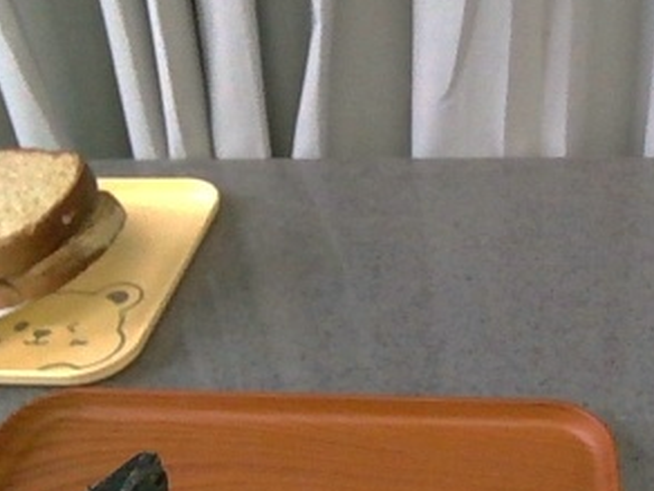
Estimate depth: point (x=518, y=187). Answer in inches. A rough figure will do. Roughly 26 in from the viewpoint.
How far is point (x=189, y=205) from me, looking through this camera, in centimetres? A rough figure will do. The camera is 67 cm from point (x=189, y=205).
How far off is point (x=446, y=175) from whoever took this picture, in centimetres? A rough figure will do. Roughly 69 cm from the viewpoint.
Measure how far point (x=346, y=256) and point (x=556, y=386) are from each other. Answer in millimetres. It comes to 186 mm.
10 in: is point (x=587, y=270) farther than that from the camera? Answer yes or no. Yes
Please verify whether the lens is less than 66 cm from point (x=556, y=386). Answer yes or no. Yes
